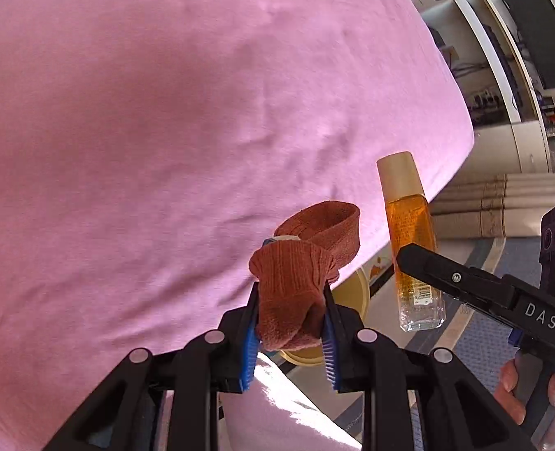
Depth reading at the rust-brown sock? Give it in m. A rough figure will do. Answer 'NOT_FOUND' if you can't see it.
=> 0.10 metres
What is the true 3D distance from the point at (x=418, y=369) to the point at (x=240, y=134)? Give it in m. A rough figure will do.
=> 0.23 metres
